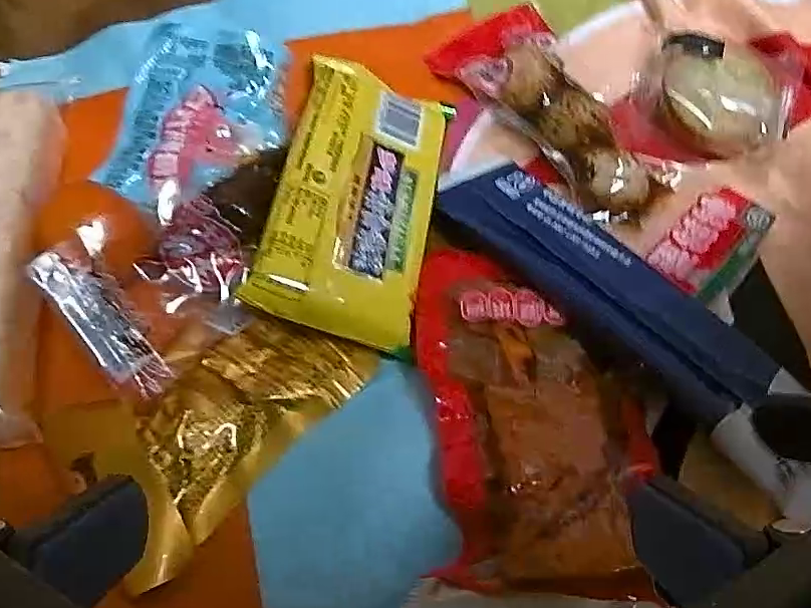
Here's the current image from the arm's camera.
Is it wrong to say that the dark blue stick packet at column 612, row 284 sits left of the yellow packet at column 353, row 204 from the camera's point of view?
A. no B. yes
B.
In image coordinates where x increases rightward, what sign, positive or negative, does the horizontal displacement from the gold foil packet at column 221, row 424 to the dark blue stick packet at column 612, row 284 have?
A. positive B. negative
A.
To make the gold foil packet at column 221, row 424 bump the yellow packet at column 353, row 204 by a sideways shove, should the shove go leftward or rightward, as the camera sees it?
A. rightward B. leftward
A.
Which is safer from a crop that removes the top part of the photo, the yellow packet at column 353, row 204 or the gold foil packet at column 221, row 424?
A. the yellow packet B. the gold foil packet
B.
